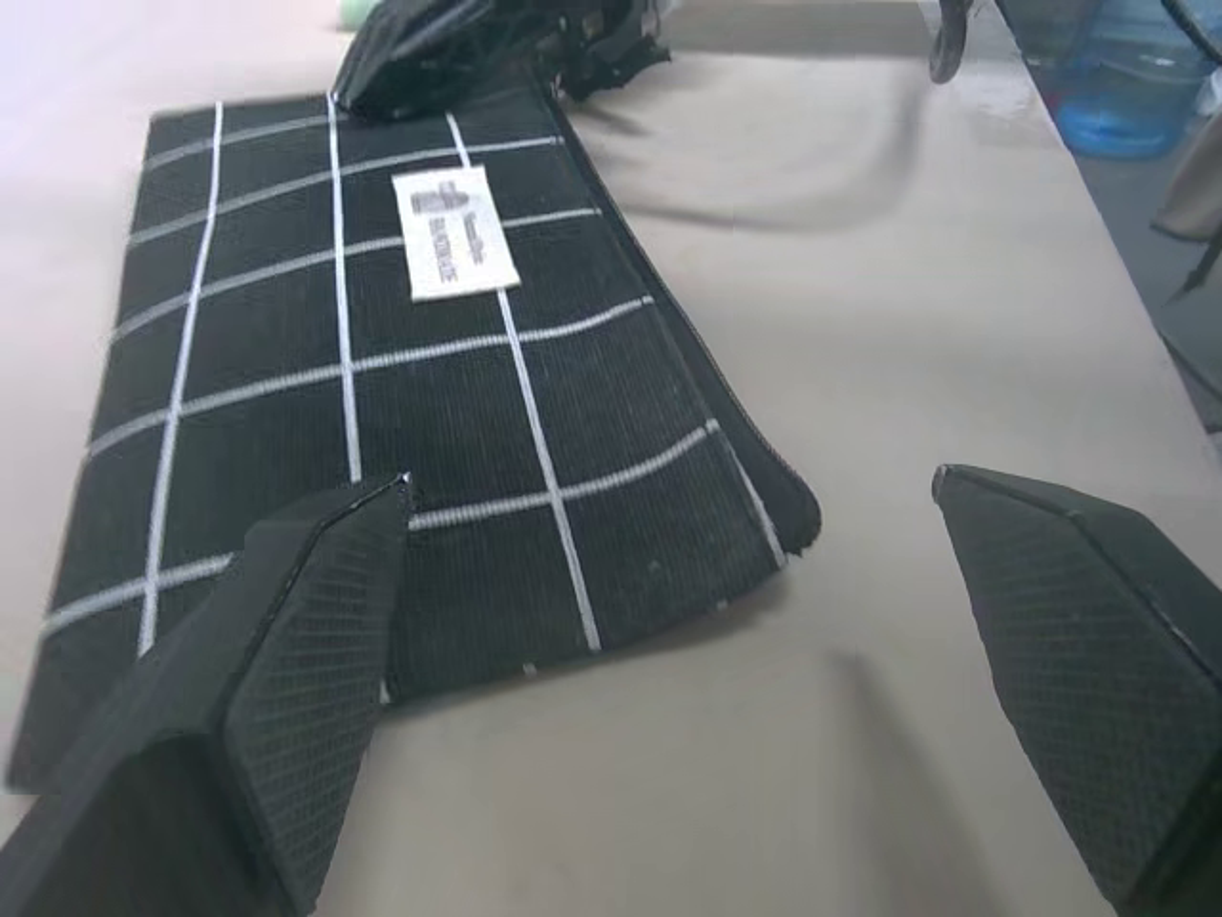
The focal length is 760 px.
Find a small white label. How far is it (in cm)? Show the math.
Position in the image: (455, 243)
Edges: (405, 239), (499, 223)
Apparent span = √((499 − 405)² + (239 − 223)²) = 95 px
True span ≈ 2.3 cm
Distance from the camera = focal length × true span / apparent span = 760 × 2.3 / 95 = 18.4 cm
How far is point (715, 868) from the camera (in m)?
0.11
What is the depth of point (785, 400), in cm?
16.6
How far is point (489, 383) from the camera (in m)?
0.15
